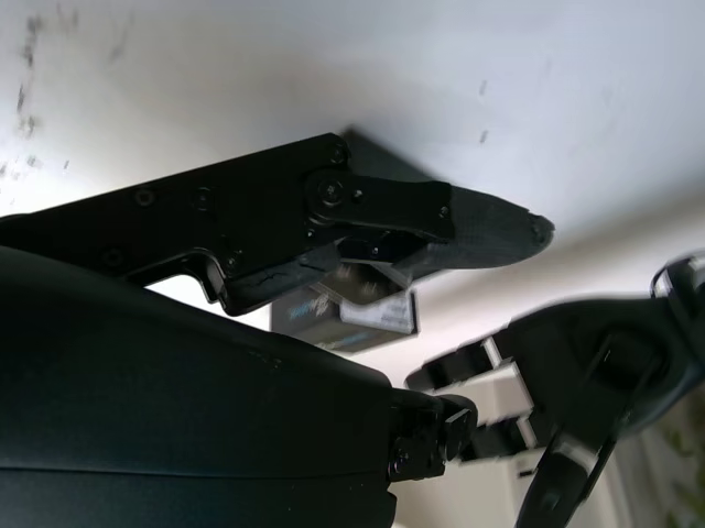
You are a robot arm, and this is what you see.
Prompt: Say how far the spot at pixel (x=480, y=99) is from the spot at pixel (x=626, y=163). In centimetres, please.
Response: Roughly 9.9 cm in a straight line.

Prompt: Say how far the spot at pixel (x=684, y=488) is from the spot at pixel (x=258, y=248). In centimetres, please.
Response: Roughly 173.3 cm in a straight line.

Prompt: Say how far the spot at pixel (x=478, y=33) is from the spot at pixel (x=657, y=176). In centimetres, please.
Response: Roughly 15.0 cm in a straight line.

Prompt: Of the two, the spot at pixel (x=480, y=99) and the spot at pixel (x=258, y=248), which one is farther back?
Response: I think the spot at pixel (x=480, y=99).

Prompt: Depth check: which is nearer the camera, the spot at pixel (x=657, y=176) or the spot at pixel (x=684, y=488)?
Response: It's the spot at pixel (x=657, y=176).

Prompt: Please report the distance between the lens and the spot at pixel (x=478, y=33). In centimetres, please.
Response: The depth is 14.6 cm.

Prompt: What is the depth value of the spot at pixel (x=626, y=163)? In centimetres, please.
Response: The depth is 21.8 cm.

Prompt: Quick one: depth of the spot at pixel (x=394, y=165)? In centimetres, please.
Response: Around 20.2 cm.

